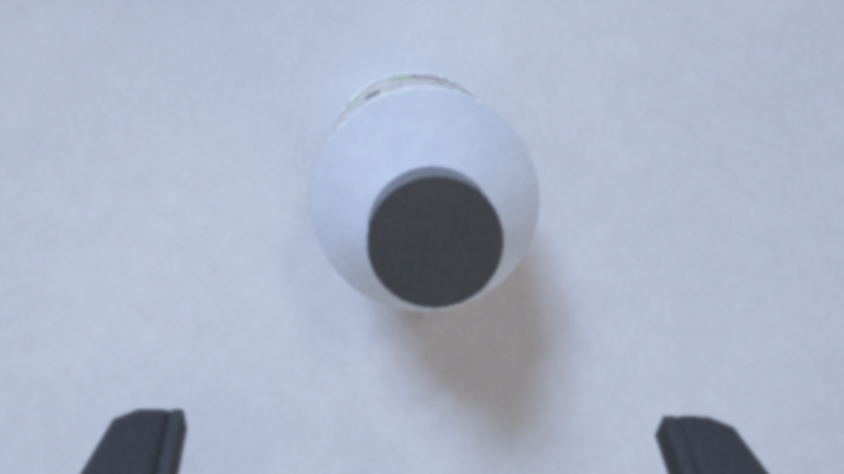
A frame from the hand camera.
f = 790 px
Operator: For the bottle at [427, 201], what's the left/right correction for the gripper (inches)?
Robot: right 0.3
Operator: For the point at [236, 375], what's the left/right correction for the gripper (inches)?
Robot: left 2.2
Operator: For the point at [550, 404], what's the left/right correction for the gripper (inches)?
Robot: right 2.8
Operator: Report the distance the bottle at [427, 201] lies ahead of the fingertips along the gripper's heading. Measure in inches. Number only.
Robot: 2.9
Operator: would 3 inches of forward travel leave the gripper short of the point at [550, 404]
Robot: yes
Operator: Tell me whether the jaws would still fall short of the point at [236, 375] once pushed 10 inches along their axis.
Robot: no
